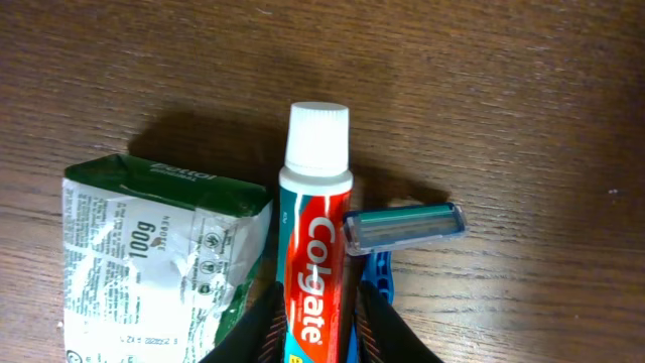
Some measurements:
to get to the green-white packet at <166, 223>, which way does the gripper go and how far on each axis
a) left 4 centimeters; down 2 centimeters; forward 0 centimeters
b) right 4 centimeters; up 2 centimeters; forward 0 centimeters
c) right 4 centimeters; down 2 centimeters; forward 0 centimeters
d) left 4 centimeters; up 2 centimeters; forward 0 centimeters
Answer: d)
Are the gripper and the toothpaste tube at <316, 179> aligned to within 2 centimeters?
a) Yes
b) No
Answer: b)
